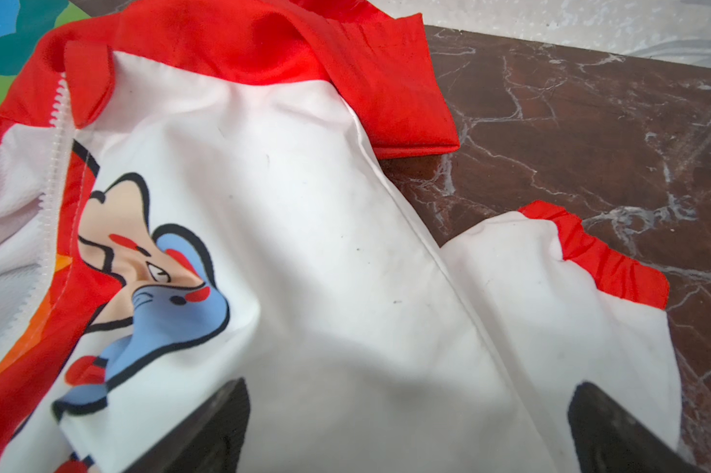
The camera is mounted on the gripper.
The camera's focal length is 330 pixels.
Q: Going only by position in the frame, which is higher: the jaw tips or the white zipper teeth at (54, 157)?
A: the white zipper teeth at (54, 157)
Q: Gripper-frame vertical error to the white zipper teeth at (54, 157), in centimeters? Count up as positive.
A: 4.2
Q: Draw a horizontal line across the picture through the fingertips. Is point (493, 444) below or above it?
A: below
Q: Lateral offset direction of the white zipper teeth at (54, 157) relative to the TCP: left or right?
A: left
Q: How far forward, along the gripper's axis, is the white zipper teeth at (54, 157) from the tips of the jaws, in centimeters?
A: 7.9
